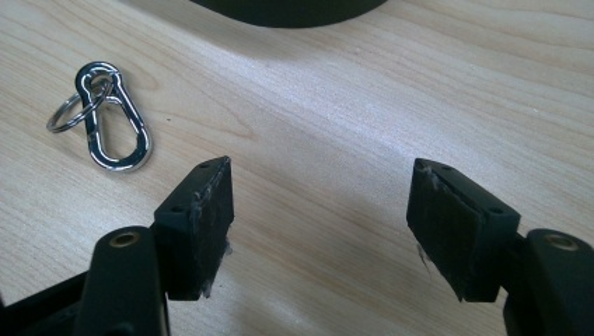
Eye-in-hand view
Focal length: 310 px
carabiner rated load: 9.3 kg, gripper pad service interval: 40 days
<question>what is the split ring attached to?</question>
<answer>The split ring is looped through the narrow end of the silver carabiner clip.</answer>
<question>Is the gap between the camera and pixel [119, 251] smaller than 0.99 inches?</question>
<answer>no</answer>
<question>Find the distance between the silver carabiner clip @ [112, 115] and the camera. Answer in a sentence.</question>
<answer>Judging by eye, the silver carabiner clip @ [112, 115] is 5.2 inches from the camera.</answer>
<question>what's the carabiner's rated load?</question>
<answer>The carabiner's rated load is 9.3 kg.</answer>
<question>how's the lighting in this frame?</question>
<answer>Dim, with soft shadows</answer>
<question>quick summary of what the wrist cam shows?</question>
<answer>Open black gripper fingers over a light wood-grain surface, with a silver carabiner clip and ring at the upper left and part of a dark rounded object at the top edge.</answer>
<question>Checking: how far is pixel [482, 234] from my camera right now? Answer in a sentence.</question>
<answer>The camera is separated from pixel [482, 234] by 2.6 inches.</answer>
